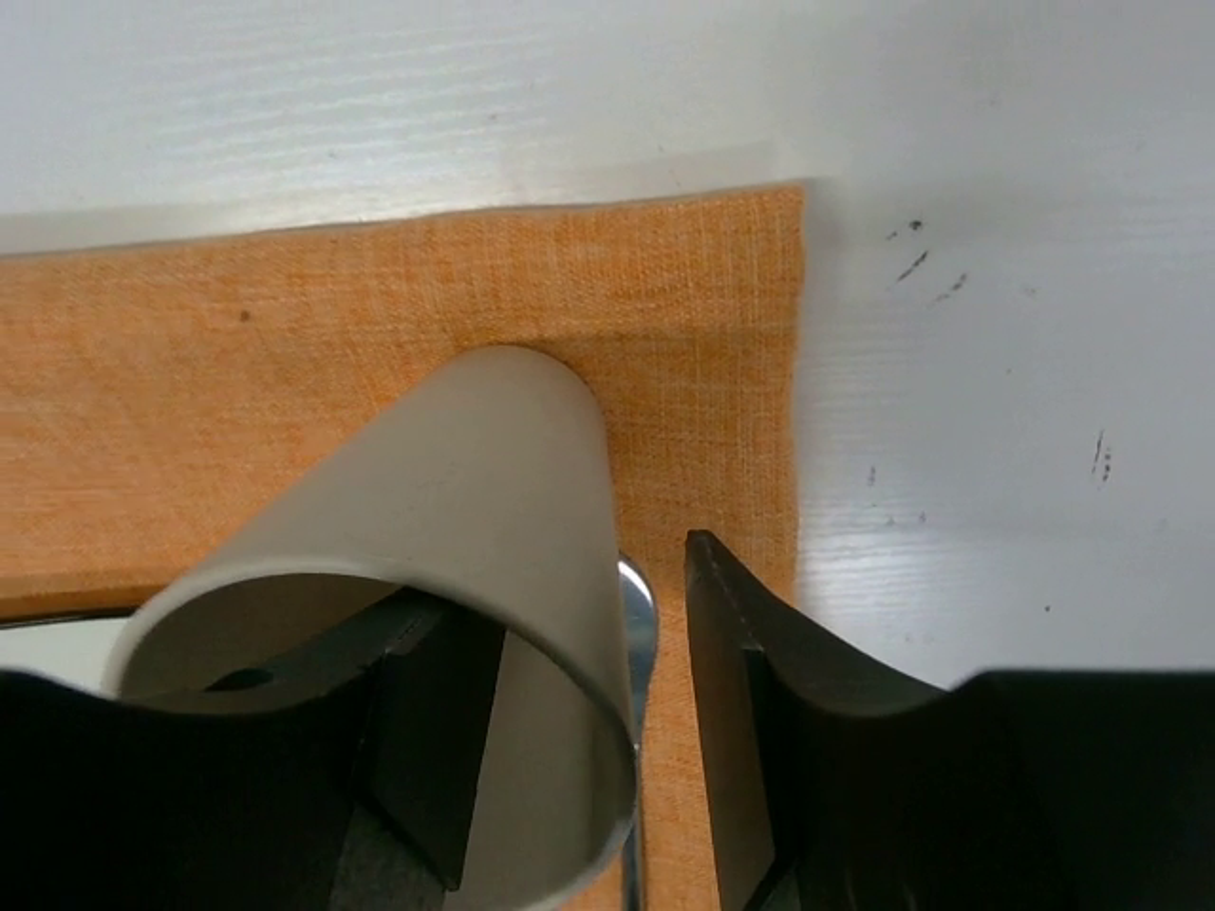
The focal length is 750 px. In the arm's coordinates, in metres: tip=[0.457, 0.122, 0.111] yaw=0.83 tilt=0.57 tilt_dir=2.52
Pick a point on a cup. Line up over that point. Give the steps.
Cup: at (458, 515)
Where the gripper would land: (595, 545)
Error right in the image: about -0.019 m
Error up in the image: about 0.016 m
Image right, in the arm's axes = (cos(yaw), sin(yaw)) = (cos(0.83), sin(0.83)) = (0.675, 0.738)
Image up, in the arm's axes = (-sin(yaw), cos(yaw)) = (-0.738, 0.675)
Move = error right * image right + error up * image up = -0.019 * (0.675, 0.738) + 0.016 * (-0.738, 0.675) = (-0.025, -0.003) m
Target = tip + move = (0.457, 0.122) + (-0.025, -0.003) = (0.432, 0.119) m
Distance to move = sqrt((-0.025)^2 + (-0.003)^2) = 0.025 m
Lined up before the move (within 0.02 m)? 0.025 >= 0.02, so no
